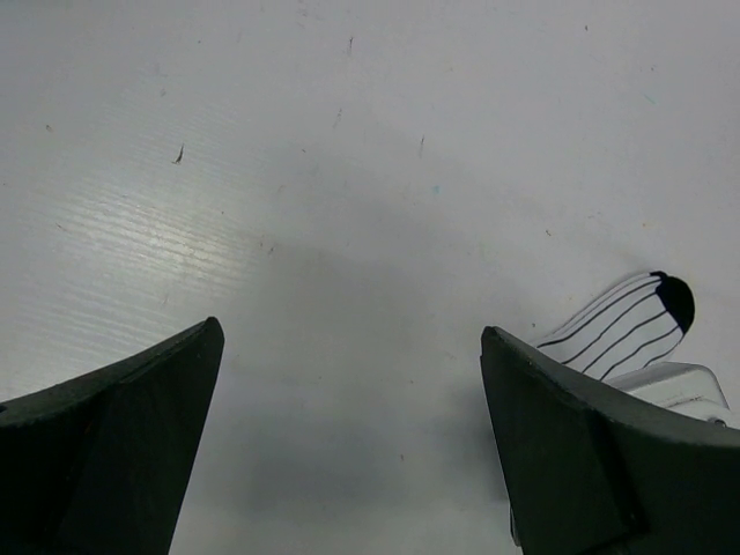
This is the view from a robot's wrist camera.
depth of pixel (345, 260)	30.3 cm
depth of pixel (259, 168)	28.9 cm
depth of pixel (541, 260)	35.7 cm
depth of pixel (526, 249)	35.3 cm
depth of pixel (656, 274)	39.7 cm
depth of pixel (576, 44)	38.7 cm
